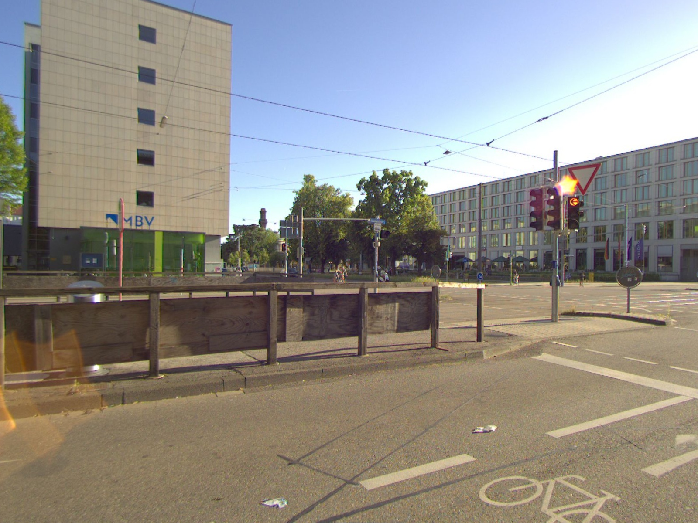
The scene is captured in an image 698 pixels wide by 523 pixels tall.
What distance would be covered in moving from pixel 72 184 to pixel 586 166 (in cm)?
3600

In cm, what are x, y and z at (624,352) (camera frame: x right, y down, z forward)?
(482, 154, 738)

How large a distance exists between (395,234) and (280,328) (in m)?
56.9

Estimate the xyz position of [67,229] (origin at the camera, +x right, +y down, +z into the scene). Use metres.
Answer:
(-21.83, -2.34, 33.91)

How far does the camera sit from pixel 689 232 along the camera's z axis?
2742 inches

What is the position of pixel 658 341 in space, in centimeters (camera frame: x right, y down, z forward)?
(614, 154, 835)

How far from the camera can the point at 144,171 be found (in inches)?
1425

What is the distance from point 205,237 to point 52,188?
11.6m

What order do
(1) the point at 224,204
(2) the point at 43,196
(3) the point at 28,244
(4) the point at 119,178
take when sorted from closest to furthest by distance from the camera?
(2) the point at 43,196
(4) the point at 119,178
(1) the point at 224,204
(3) the point at 28,244

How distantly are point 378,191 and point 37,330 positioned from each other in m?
61.4

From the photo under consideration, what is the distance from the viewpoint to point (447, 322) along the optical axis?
1053 cm

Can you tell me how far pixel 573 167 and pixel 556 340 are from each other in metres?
4.94

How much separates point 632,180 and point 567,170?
82602 millimetres

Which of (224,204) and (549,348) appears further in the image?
(224,204)

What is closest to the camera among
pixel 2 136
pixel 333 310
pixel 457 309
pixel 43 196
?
pixel 333 310

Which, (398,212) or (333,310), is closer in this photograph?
(333,310)

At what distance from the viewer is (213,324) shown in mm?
5455

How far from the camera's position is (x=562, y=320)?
35.1ft

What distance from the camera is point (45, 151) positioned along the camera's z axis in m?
33.0

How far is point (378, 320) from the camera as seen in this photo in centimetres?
678

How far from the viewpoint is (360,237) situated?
71.0 meters

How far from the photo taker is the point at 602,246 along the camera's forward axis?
7644cm
